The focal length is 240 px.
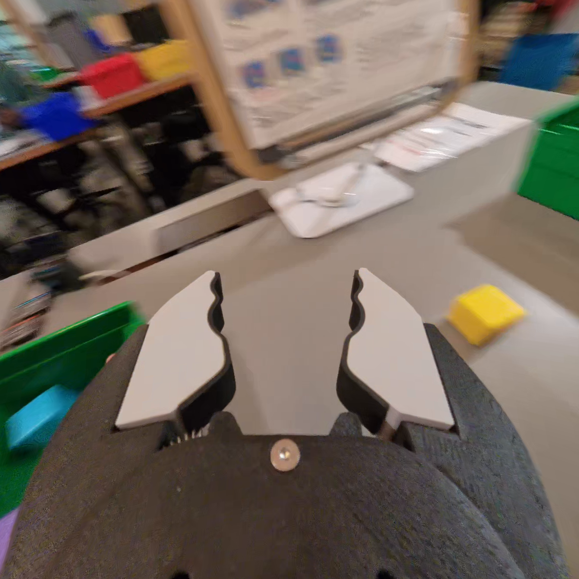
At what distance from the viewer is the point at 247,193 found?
1.798 feet

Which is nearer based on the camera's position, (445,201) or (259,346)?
(259,346)

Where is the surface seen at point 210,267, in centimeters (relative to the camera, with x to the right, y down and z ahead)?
(-13.6, -3.7, 42.1)

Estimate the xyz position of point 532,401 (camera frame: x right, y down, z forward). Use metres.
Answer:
(0.225, 0.103, 0.225)

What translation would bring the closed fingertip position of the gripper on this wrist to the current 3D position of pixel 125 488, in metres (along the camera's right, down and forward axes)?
(-0.029, 0.047, -0.099)

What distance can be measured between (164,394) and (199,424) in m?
0.013

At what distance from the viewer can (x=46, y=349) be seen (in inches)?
10.11

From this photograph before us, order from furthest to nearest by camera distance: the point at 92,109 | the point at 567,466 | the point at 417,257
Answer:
1. the point at 92,109
2. the point at 417,257
3. the point at 567,466

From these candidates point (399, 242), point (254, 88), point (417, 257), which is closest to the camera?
point (254, 88)

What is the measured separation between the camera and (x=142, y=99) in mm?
1196

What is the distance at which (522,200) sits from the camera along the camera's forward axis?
37.4 cm

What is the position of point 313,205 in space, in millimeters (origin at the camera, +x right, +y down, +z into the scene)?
(46, -162, 467)

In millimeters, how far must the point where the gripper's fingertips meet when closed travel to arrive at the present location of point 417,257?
280

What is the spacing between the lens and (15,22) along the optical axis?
12.002ft

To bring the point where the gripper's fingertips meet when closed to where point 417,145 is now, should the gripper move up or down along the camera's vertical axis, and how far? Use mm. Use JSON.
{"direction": "up", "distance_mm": 303}

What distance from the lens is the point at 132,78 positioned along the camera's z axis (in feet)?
4.037

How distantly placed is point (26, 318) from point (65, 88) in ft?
12.882

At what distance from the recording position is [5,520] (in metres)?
0.207

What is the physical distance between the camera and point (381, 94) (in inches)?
11.61

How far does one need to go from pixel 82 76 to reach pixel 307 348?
170.1cm

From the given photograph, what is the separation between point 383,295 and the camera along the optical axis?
0.343 ft

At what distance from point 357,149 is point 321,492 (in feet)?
2.168

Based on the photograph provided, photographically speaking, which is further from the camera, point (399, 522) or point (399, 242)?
point (399, 242)

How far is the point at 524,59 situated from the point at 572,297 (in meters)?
2.905

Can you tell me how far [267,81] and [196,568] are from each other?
35.4 centimetres

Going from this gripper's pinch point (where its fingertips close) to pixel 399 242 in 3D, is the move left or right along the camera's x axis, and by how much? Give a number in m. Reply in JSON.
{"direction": "right", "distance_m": 0.170}

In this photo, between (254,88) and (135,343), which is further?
(254,88)
